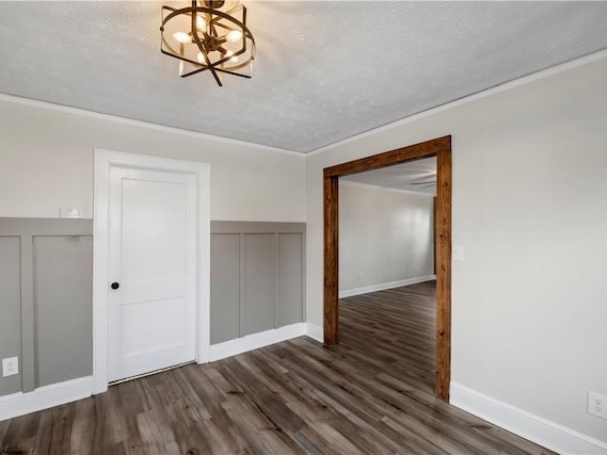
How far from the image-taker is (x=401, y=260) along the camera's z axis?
24.8 ft

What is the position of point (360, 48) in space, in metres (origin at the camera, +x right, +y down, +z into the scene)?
(0.32, -1.03, 1.71)

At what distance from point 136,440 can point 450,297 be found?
258 cm

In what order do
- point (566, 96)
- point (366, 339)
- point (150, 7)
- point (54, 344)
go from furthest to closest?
point (366, 339), point (54, 344), point (566, 96), point (150, 7)

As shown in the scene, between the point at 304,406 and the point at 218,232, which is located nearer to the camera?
the point at 304,406

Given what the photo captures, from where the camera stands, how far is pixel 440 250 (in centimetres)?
256

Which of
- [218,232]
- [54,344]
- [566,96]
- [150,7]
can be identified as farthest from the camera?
[218,232]

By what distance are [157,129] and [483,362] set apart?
139 inches

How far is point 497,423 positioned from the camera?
7.27 ft

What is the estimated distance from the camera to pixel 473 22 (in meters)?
1.53

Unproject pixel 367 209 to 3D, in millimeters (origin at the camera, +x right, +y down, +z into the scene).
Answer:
(1434, -409, 6721)

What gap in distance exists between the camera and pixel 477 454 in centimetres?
192

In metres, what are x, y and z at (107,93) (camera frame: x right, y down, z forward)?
(-1.51, -1.03, 2.19)

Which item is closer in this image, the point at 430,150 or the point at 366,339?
the point at 430,150

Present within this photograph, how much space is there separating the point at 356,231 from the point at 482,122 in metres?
4.28

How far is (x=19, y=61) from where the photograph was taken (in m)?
1.76

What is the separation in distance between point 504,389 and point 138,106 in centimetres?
363

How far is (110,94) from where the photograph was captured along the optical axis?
221 centimetres

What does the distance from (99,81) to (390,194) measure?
6.37 meters

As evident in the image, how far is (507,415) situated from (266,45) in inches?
116

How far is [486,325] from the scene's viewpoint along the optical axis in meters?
2.30

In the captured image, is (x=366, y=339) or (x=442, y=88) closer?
(x=442, y=88)

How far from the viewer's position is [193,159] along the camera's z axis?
3081mm
